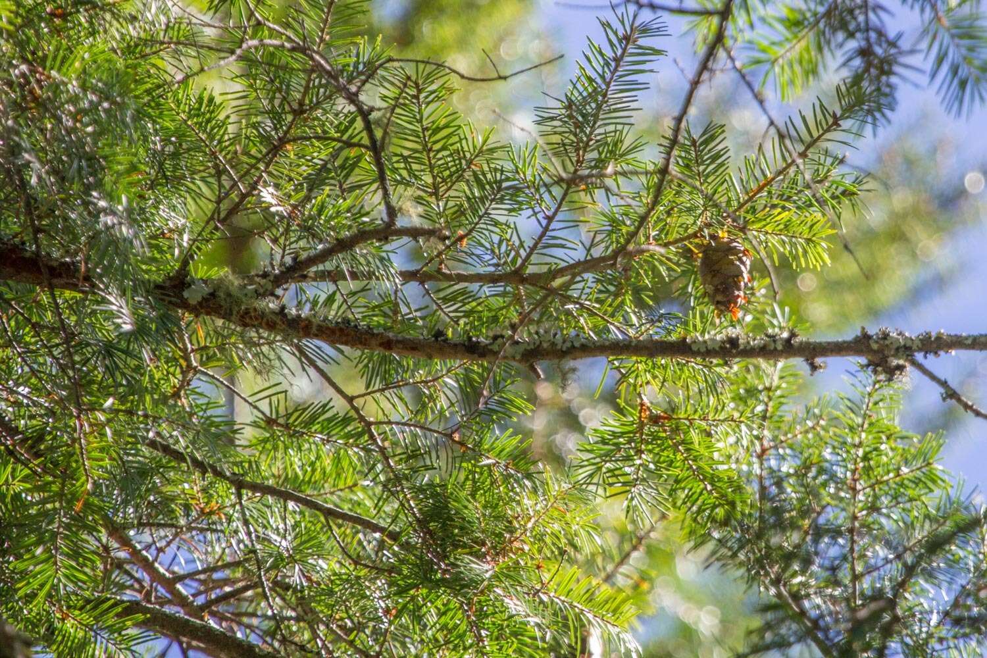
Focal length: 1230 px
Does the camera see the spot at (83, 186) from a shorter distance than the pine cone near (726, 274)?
Yes.

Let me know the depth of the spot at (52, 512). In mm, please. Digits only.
827

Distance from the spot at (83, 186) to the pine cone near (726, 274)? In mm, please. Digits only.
449

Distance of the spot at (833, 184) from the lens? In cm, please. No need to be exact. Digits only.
92

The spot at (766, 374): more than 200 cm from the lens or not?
No.

